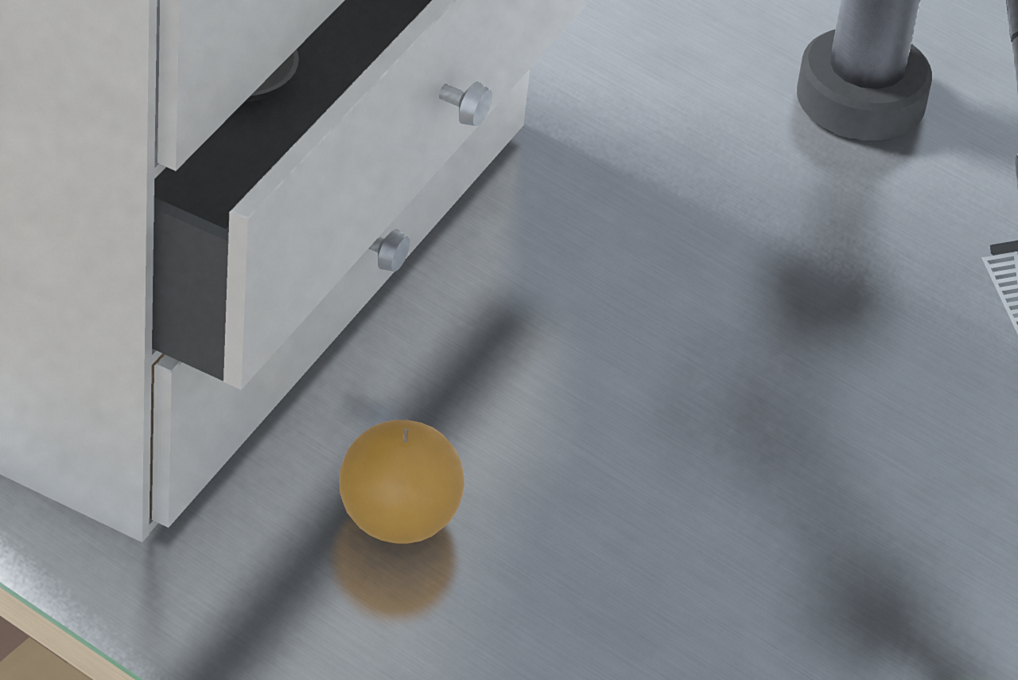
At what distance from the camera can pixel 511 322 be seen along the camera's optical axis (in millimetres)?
2294

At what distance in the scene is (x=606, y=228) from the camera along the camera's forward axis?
2368mm

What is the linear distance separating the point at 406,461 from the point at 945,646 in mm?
348

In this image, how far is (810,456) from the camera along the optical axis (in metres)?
2.23

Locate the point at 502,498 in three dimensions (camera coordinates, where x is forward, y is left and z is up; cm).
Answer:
(217.8, 0.4, -9.9)

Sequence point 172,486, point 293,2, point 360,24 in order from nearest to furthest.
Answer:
point 293,2 < point 172,486 < point 360,24

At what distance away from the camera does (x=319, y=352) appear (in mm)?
2238

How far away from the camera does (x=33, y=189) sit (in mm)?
1975

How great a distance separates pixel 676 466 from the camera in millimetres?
2211

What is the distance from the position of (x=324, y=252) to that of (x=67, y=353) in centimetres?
16.4

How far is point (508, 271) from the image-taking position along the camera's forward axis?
2329mm

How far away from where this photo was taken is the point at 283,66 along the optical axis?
2203 mm

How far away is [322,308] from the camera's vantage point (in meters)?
2.21

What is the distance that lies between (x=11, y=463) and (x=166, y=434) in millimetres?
130

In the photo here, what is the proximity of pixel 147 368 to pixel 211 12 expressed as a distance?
0.812ft

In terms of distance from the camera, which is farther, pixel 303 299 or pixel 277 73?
pixel 277 73

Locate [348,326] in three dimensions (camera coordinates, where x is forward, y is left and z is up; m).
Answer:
(2.278, 0.105, 0.009)

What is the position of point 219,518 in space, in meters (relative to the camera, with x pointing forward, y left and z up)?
(2.146, 0.180, -0.111)

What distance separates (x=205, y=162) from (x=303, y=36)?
168mm

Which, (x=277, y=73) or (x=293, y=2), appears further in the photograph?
(x=277, y=73)

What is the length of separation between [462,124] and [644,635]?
0.34 m

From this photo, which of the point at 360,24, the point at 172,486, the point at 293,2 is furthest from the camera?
the point at 360,24

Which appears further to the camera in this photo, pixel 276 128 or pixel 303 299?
pixel 276 128
